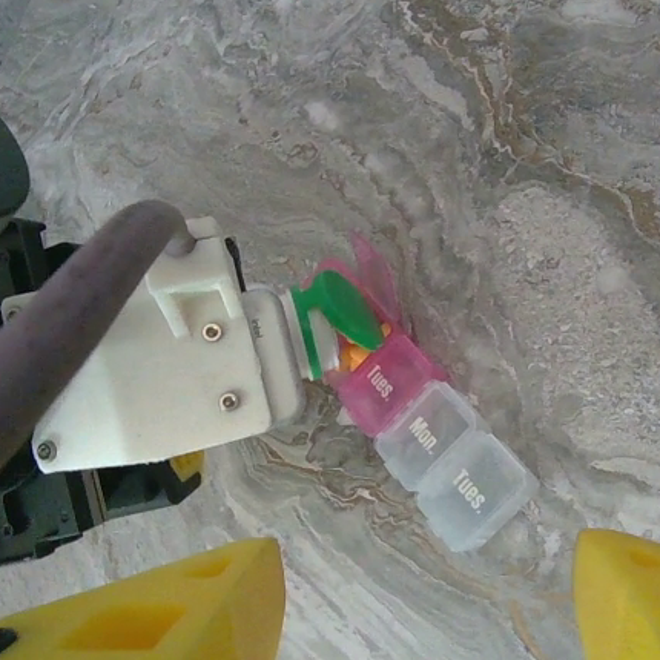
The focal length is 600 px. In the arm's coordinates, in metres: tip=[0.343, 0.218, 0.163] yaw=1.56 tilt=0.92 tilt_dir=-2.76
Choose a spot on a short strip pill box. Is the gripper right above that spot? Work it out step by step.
Short strip pill box: pixel (459, 467)
Spot straight below the gripper: (611, 564)
Error right in the image ≈ -0.046 m
Error up in the image ≈ 0.036 m
Image right, in the arm's axes = (cos(yaw), sin(yaw)) = (cos(1.56), sin(1.56)) = (0.011, 1.000)
Image up, in the arm's axes = (-sin(yaw), cos(yaw)) = (-1.000, 0.011)
Move = error right × image right + error up × image up = -0.046 × (0.011, 1.000) + 0.036 × (-1.000, 0.011) = (-0.037, -0.046) m
Goal = tip + move = (0.343, 0.218) + (-0.037, -0.046) = (0.306, 0.172) m
Distance to move = √((-0.037)² + (-0.046)²) = 0.059 m
Lined up (within 0.02 m)? 0.059 ≥ 0.02, so no
